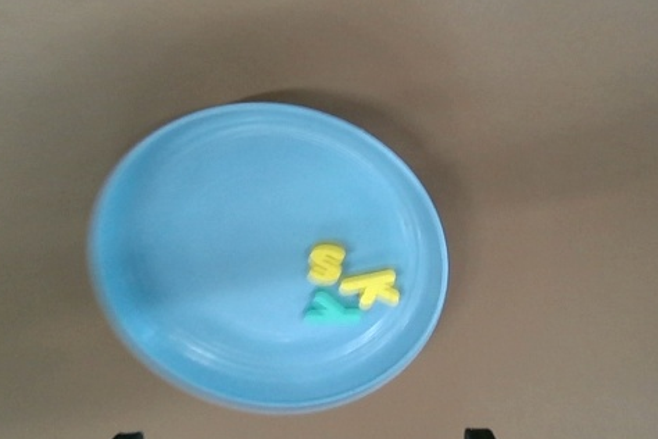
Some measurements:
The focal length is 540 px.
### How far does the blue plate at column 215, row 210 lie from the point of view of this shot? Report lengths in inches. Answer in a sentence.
The distance between the lens and the blue plate at column 215, row 210 is 11.9 inches.

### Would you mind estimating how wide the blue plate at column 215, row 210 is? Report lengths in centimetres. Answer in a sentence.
The blue plate at column 215, row 210 is roughly 19.6 centimetres across.

